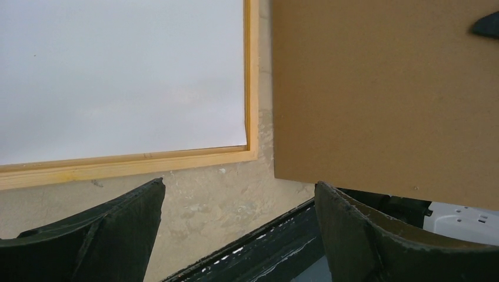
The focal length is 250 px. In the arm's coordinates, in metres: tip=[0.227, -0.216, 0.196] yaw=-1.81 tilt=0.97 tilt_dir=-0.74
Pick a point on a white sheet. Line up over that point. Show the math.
White sheet: pixel (122, 77)
Spot straight below the gripper: (158, 160)
Error right in the image: about -0.035 m
Error up in the image: about 0.089 m
Image right, in the arm's axes = (cos(yaw), sin(yaw)) = (cos(-1.81), sin(-1.81)) = (-0.237, -0.972)
Image up, in the arm's axes = (-sin(yaw), cos(yaw)) = (0.972, -0.237)
Move = error right * image right + error up * image up = -0.035 * (-0.237, -0.972) + 0.089 * (0.972, -0.237) = (0.095, 0.013) m
Target = tip + move = (0.227, -0.216) + (0.095, 0.013) = (0.322, -0.203) m
Length of the move = sqrt(0.095^2 + 0.013^2) = 0.096 m
Lined up before moving (within 0.02 m)? 0.096 >= 0.02, so no
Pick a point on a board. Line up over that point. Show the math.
Board: pixel (385, 70)
Spot straight below the gripper: (158, 160)
Error right in the image: about 0.210 m
Error up in the image: about 0.105 m
Image right, in the arm's axes = (cos(yaw), sin(yaw)) = (cos(-1.81), sin(-1.81)) = (-0.237, -0.972)
Image up, in the arm's axes = (-sin(yaw), cos(yaw)) = (0.972, -0.237)
Move = error right * image right + error up * image up = 0.210 * (-0.237, -0.972) + 0.105 * (0.972, -0.237) = (0.052, -0.229) m
Target = tip + move = (0.227, -0.216) + (0.052, -0.229) = (0.279, -0.445) m
Length of the move = sqrt(0.052^2 + (-0.229)^2) = 0.235 m
Lined up before moving (within 0.02 m)? 0.235 >= 0.02, so no
